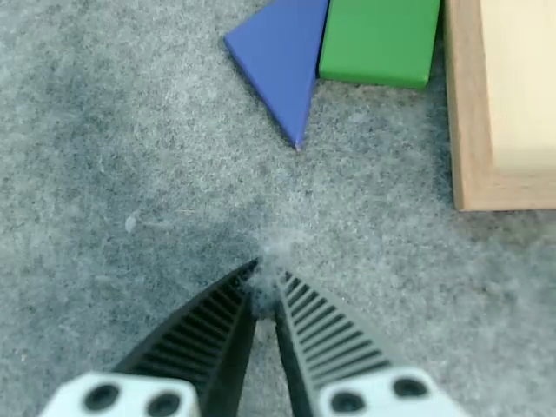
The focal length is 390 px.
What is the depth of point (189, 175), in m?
0.14
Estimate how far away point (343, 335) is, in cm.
9.0
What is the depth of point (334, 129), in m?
0.14
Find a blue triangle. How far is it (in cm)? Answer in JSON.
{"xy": [274, 47], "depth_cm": 13.5}
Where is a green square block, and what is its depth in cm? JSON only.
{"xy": [379, 41], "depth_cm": 12.8}
